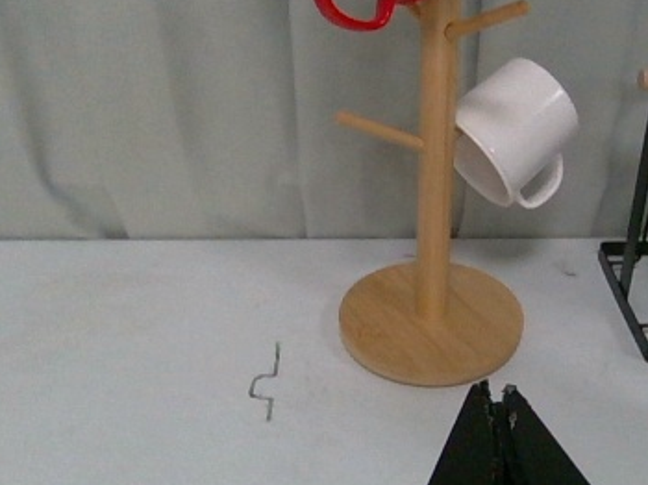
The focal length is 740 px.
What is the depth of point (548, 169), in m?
0.49
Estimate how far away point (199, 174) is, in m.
0.55
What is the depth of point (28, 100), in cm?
51.4
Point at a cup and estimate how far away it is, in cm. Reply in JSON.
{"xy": [517, 117], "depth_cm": 43.8}
